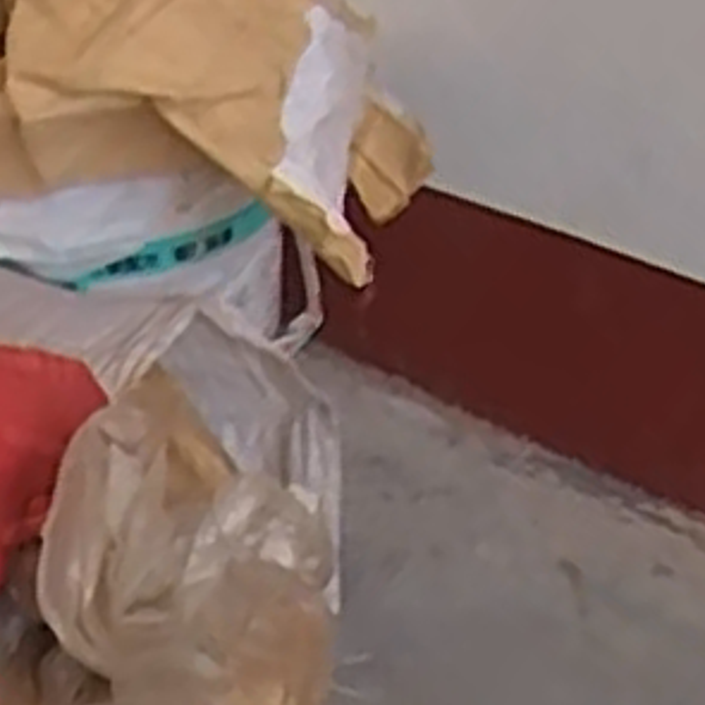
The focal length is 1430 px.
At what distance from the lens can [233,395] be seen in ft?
3.335

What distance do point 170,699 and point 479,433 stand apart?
66.8 cm

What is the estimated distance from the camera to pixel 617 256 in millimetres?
1119

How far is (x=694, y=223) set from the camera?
108.1 cm

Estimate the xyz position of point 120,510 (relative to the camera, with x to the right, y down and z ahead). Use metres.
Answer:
(-0.102, 0.069, 0.626)

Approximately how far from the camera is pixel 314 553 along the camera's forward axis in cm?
69.1

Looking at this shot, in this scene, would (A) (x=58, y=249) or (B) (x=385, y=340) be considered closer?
(A) (x=58, y=249)

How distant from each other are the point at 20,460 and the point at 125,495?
9.1cm

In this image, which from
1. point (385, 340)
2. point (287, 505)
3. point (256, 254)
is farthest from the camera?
point (385, 340)

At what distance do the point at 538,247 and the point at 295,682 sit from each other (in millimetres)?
500

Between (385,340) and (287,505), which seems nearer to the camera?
(287,505)

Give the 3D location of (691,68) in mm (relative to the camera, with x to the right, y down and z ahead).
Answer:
(272, -228, 1148)

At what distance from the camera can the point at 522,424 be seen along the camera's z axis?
49.32 inches

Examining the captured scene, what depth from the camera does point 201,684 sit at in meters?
0.609

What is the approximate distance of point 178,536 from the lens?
2.100 ft

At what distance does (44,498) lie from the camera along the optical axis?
68.9 cm

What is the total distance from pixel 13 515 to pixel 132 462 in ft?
0.298

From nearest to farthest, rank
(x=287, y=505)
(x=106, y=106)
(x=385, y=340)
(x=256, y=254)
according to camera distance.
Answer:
(x=287, y=505)
(x=106, y=106)
(x=256, y=254)
(x=385, y=340)

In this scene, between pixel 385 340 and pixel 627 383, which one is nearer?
pixel 627 383

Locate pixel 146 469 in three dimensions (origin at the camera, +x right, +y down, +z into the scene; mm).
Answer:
(-92, 52, 639)

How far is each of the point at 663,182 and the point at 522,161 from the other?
132 millimetres

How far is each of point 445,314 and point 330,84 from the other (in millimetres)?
373

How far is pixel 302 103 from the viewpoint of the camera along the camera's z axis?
922 mm
